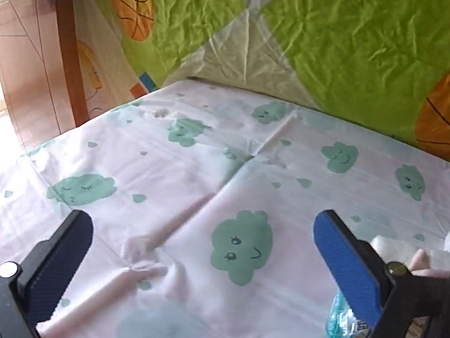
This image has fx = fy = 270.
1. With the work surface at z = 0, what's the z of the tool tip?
2.5 inches
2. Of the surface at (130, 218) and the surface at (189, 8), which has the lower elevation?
the surface at (130, 218)
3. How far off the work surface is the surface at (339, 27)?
5.3 inches
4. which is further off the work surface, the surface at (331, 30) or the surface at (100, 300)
the surface at (331, 30)
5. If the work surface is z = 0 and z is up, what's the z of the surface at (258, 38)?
3.8 inches
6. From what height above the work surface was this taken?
6.5 inches
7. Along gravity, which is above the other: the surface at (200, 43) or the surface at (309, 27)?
the surface at (309, 27)
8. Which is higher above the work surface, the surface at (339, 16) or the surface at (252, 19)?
the surface at (339, 16)
